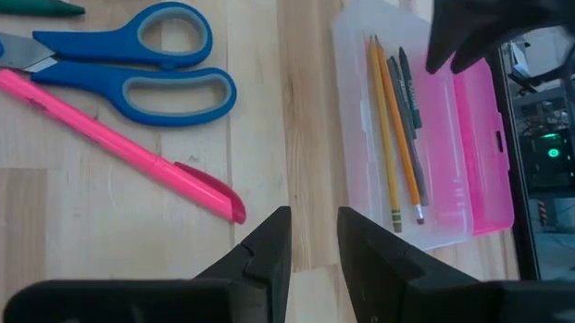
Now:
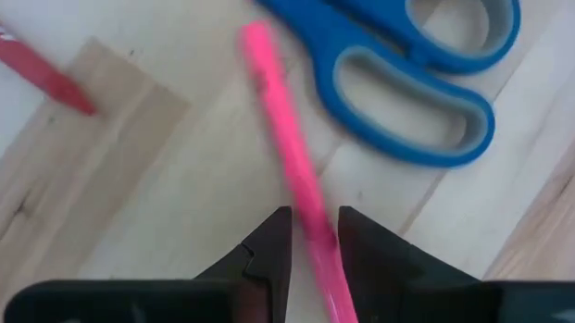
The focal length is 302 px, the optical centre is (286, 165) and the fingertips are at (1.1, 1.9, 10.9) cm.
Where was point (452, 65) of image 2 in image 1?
[189, 61]
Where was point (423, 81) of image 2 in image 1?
[180, 77]
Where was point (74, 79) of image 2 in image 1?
out of view
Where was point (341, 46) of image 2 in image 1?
[120, 83]
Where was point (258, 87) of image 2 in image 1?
[73, 128]
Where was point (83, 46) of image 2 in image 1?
out of view
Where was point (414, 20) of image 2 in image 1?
[152, 49]
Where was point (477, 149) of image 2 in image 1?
[232, 94]
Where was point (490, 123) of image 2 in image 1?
[228, 78]
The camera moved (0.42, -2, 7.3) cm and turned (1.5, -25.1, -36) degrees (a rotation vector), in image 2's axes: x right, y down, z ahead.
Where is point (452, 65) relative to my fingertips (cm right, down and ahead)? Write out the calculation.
In image 1: (189, 61)
Lens distortion: small
With the camera's turn undone = (189, 61) rotated by (-1.5, 25.1, 36) degrees = (393, 73)
Disparity in x = 393 - 452 = -59 px
Pixels from centre = 393 - 286 = 107 px
Depth = (focal length × move right - pixels from centre × move ahead) / disparity = (302 × 0.42 - 107 × 7.3) / (-59) = (126.84 - 781.1) / (-59) = -654.26 / (-59) = 11.1 cm
Right of the camera = (x - centre x) × depth / focal length = (452 - 286) × 11.1 / 302 = 6.1 cm
Down from the camera = (y - centre y) × depth / focal length = (65 - 165) × 11.1 / 302 = -3.7 cm
From the fingertips = (right, down, depth) - fingertips = (6.1, -3.7, 11.1) - (1.1, 1.9, 10.9) = (5.0, -5.6, 0.2) cm
Would closing now pinch that exact spot? no
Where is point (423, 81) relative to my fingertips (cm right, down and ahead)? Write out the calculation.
In image 1: (180, 77)
Lens distortion: small
With the camera's turn undone = (180, 77) rotated by (-1.5, 25.1, 36) degrees = (376, 82)
Disparity in x = 376 - 423 = -47 px
Pixels from centre = 376 - 286 = 90 px
Depth = (focal length × move right - pixels from centre × move ahead) / disparity = (302 × 0.42 - 90 × 7.3) / (-47) = (126.84 - 657) / (-47) = -530.16 / (-47) = 11.3 cm
Right of the camera = (x - centre x) × depth / focal length = (423 - 286) × 11.3 / 302 = 5.1 cm
Down from the camera = (y - centre y) × depth / focal length = (81 - 165) × 11.3 / 302 = -3.1 cm
From the fingertips = (right, down, depth) - fingertips = (5.1, -3.1, 11.3) - (1.1, 1.9, 10.9) = (4.0, -5.0, 0.4) cm
Would closing now pinch that exact spot? no
